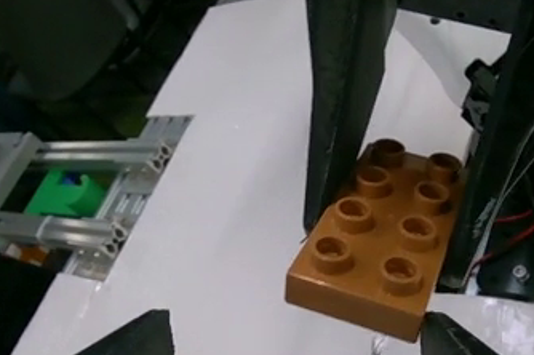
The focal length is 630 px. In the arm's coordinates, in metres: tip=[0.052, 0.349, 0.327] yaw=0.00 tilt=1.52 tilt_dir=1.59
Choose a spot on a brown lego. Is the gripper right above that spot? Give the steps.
Brown lego: pixel (366, 267)
Spot straight below the gripper: (294, 324)
Gap right in the picture ≈ 0.020 m
Gap up in the picture ≈ 0.007 m
Picture right, in the arm's axes = (cos(yaw), sin(yaw)) = (cos(0.00), sin(0.00)) = (1.000, 0.000)
Picture up, in the arm's axes = (-sin(yaw), cos(yaw)) = (0.000, 1.000)
Move = gap right × picture right + gap up × picture up = 0.020 × (1.000, 0.000) + 0.007 × (0.000, 1.000) = (0.020, 0.007) m
Target = tip + move = (0.052, 0.349) + (0.020, 0.007) = (0.072, 0.356) m
Distance to move = √(0.020² + 0.007²) = 0.021 m
Lined up (within 0.02 m)? 0.021 ≥ 0.02, so no
